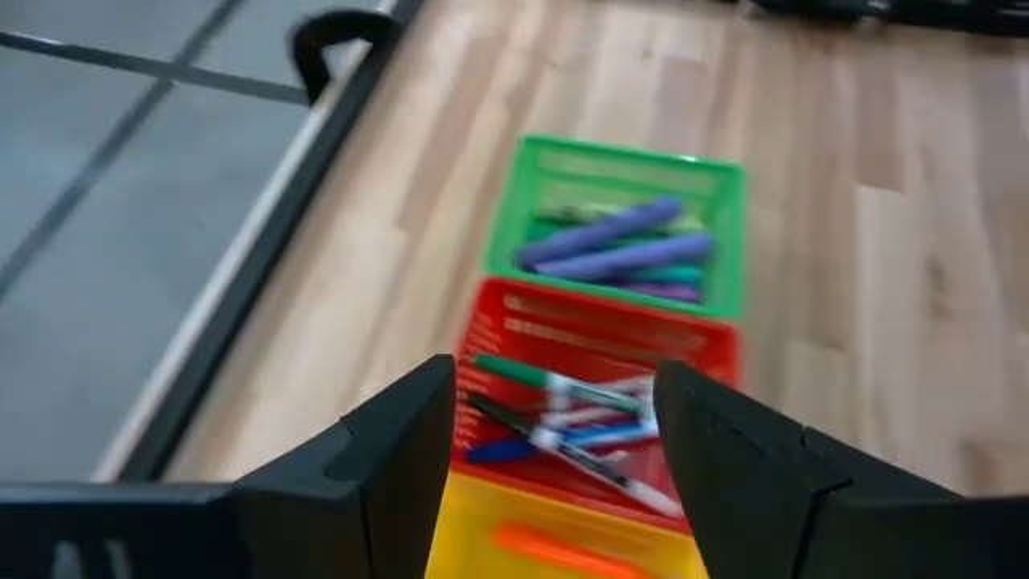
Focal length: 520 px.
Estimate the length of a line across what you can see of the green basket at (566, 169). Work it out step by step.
True span ≈ 15.2 cm
Edge pixels: (502, 200), (744, 244)
Span in pixels = √((744 − 502)² + (244 − 200)²) = 246 px
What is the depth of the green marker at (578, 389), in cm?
30.4
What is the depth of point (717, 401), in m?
0.09
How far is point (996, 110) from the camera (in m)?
0.43
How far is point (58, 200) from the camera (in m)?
1.55
